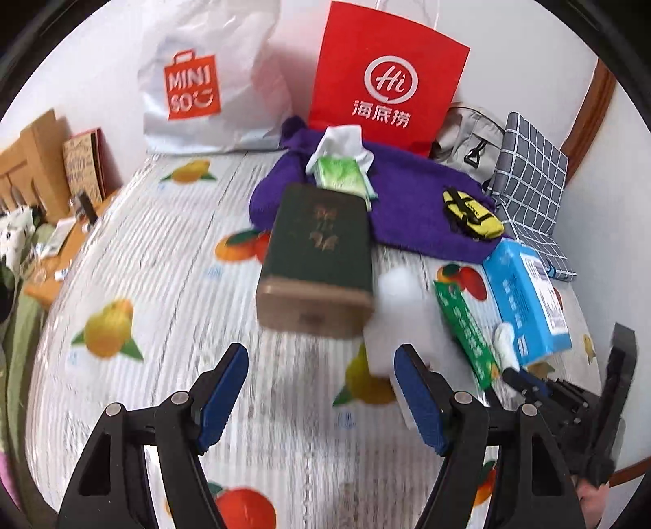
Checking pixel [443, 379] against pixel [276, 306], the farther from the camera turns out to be pixel [276, 306].
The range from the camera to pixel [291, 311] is 17.1cm.
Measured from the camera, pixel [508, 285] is 24.5cm away.
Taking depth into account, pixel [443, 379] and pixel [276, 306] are 11.6cm apart.
